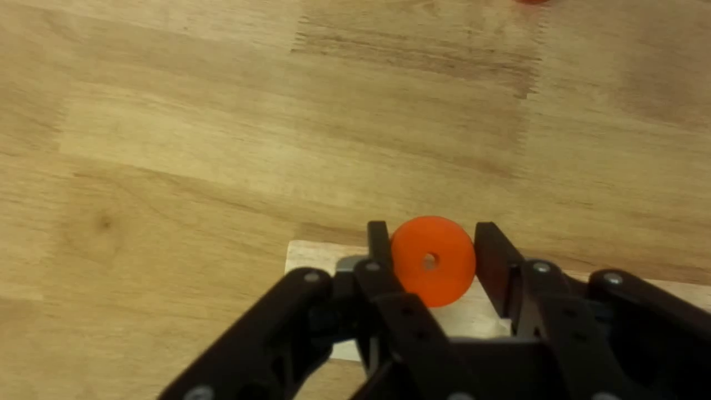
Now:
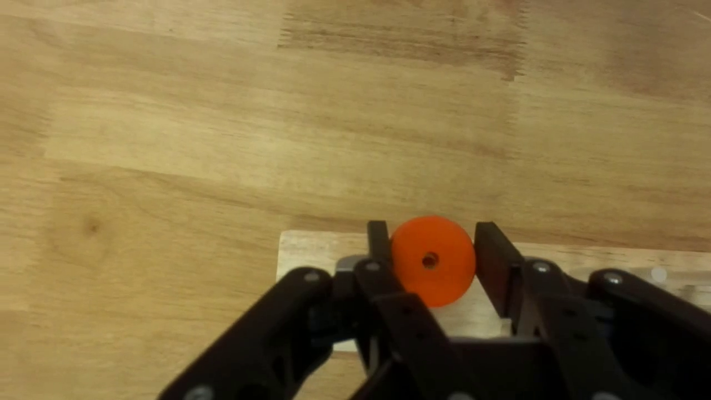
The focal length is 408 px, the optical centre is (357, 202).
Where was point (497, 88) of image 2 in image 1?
[509, 105]
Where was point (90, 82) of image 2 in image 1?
[105, 78]
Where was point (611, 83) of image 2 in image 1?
[625, 106]
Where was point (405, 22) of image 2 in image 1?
[421, 32]
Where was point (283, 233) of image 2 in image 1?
[291, 242]
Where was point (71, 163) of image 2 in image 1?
[85, 159]
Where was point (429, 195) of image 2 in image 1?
[433, 210]
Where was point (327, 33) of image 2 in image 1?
[341, 39]
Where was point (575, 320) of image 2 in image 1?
on the gripper
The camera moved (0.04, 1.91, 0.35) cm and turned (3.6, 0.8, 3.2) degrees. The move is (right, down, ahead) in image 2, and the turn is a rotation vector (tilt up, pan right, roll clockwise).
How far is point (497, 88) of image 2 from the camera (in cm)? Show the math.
Match in image 1: (509, 105)
Lens distortion: small
Corrected for the turn = (509, 105) rotated by (-3.6, -0.8, -3.2) degrees = (496, 124)
Shift in y = 124 − 88 = 36 px
Pixels from centre = 124 − 202 = -78 px
Depth = (focal length × move down − pixels from centre × move ahead) / shift = (408 × 1.91 − (-78) × 0.35) / 36 = (779.28 − (-27.3)) / 36 = 806.58 / 36 = 22.4 cm
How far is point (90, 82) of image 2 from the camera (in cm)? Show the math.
Match in image 1: (105, 78)
Lens distortion: small
Corrected for the turn = (105, 78) rotated by (-3.6, -0.8, -3.2) degrees = (95, 119)
Shift in y = 119 − 82 = 37 px
Pixels from centre = 119 − 202 = -83 px
Depth = (focal length × move down − pixels from centre × move ahead) / shift = (408 × 1.91 − (-83) × 0.35) / 37 = (779.28 − (-29.05)) / 37 = 808.33 / 37 = 21.8 cm
